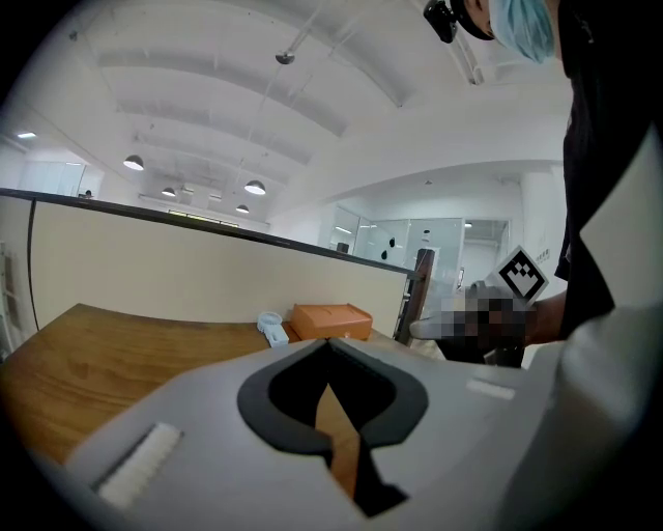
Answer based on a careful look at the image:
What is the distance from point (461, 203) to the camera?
2.514 m

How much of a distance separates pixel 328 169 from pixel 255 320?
3387 millimetres

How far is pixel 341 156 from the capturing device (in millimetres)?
2761

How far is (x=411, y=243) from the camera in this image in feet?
11.097

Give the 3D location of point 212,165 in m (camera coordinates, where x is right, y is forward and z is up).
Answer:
(-3.235, 3.303, 2.759)

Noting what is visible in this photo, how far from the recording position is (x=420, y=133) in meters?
1.520

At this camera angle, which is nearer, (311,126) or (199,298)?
(199,298)

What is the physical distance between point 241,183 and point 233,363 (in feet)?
18.573

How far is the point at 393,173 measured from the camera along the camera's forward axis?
72.63 inches

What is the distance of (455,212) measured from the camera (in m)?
2.613

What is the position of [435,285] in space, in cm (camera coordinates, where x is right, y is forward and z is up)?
(217.0, 285.2, -42.7)

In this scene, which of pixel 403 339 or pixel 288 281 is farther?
pixel 403 339

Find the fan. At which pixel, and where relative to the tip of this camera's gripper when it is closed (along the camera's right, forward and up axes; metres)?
[271, 329], offset (-0.165, 0.284, -0.121)

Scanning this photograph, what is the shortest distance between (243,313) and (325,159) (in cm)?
374.6

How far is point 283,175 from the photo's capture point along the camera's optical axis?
13.811 feet

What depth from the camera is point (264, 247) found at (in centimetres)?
45.0

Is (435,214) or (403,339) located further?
(435,214)

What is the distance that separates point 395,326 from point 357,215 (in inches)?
146.50
